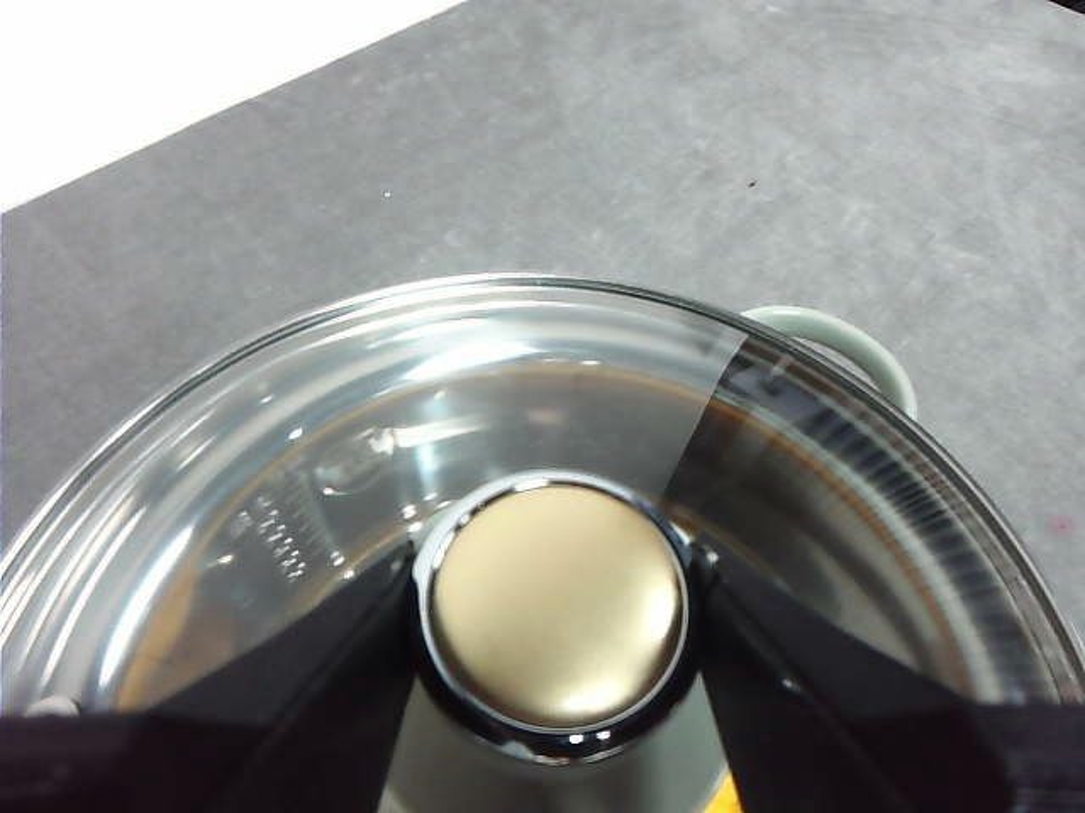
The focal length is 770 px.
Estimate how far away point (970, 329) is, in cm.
41.9
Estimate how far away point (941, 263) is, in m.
0.448
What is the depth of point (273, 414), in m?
0.194
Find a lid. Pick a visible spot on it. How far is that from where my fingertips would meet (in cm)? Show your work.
Where the fingertips would meet: pixel (554, 563), depth ≈ 13.3 cm
Lid: pixel (382, 424), depth ≈ 20.6 cm
Ahead = object depth − fingertip depth = 20.6 − 13.3 = 7.3 cm
Right of the fingertips ≈ -4.6 cm
Down from the fingertips ≈ -2.2 cm
Total distance = √(ahead² + right² + down²) = √(7.3² + (-4.6)² + (-2.2)²) = 8.9 cm
